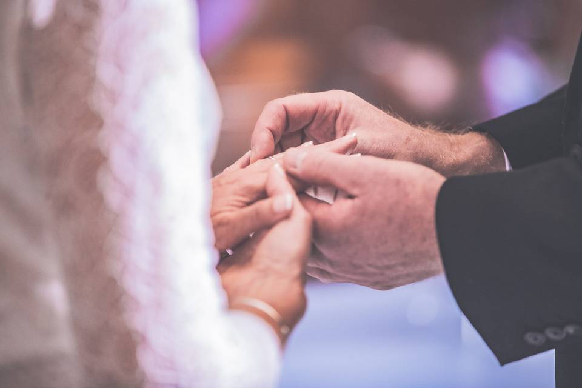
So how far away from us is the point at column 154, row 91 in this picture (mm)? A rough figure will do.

approximately 590 millimetres

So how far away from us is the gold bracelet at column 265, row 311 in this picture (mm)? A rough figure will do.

approximately 686 millimetres

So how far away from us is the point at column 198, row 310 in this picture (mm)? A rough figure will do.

approximately 609 millimetres

